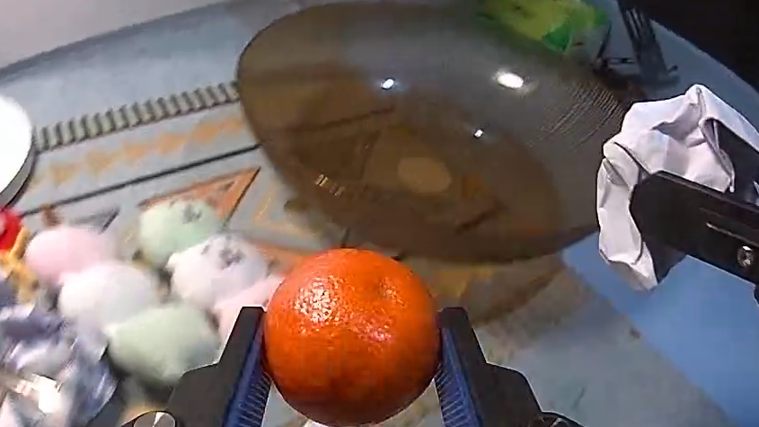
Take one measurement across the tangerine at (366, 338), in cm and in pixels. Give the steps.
Physical size ≈ 3.5 cm
Edge pixels: (264, 338), (438, 338)
Size in pixels = 438 - 264 = 174 px
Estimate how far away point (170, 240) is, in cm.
27.1
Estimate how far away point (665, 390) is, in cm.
27.0
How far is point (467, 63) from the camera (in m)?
0.455
